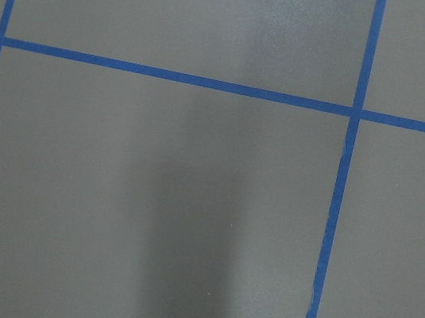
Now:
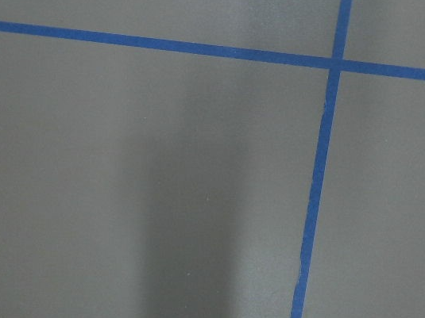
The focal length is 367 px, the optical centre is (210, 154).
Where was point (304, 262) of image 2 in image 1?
[316, 290]
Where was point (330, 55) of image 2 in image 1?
[350, 105]
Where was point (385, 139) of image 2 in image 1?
[396, 184]
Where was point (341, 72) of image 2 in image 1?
[360, 121]
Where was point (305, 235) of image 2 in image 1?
[319, 265]
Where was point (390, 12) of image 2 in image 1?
[406, 71]
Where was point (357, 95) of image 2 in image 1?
[373, 142]
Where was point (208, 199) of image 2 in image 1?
[232, 225]
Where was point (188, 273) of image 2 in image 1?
[208, 293]
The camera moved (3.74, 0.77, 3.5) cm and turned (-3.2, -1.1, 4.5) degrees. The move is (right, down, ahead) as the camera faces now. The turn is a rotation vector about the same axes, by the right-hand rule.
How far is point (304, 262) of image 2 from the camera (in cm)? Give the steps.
Same point in image 1: (316, 290)
Lens distortion: small
Corrected for the turn = (316, 290) rotated by (3.2, 1.1, -4.5) degrees = (331, 259)
Shift in x = 331 - 304 = 27 px
Pixels from centre = 331 - 210 = 121 px
Depth = (focal length * move right - pixels from centre * move ahead) / shift = (367 * 3.74 - 121 * 3.5) / 27 = (1372.58 - 423.5) / 27 = 949.08 / 27 = 35.2 cm
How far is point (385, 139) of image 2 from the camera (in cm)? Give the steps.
Same point in image 1: (396, 184)
Lens distortion: small
Corrected for the turn = (396, 184) rotated by (3.2, 1.1, -4.5) degrees = (406, 149)
Shift in x = 406 - 385 = 21 px
Pixels from centre = 406 - 210 = 196 px
Depth = (focal length * move right - pixels from centre * move ahead) / shift = (367 * 3.74 - 196 * 3.5) / 21 = (1372.58 - 686) / 21 = 686.58 / 21 = 32.7 cm
